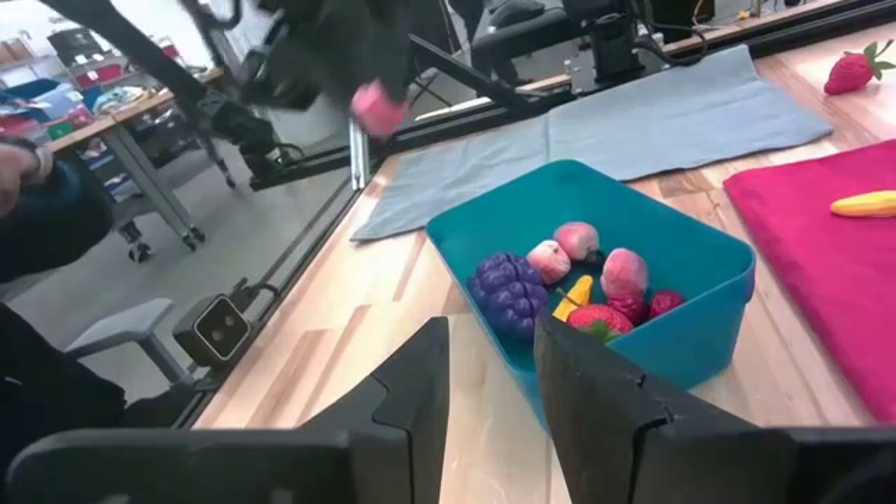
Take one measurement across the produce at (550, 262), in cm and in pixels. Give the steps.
Actual size ≈ 2.9 cm
Endpoints: (537, 245), (562, 277)
Apparent size = sqrt((562 - 537)^2 + (277 - 245)^2) = 41 px
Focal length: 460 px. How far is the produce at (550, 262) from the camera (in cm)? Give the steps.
Depth = focal length * actual size / apparent size = 460 * 2.9 / 41 = 32.5 cm
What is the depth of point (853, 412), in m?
0.199
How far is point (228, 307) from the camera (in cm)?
39.4
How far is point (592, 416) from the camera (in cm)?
7.3
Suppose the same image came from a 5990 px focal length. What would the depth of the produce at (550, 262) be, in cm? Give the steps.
Depth = focal length * actual size / apparent size = 5990 * 2.9 / 41 = 423.7 cm
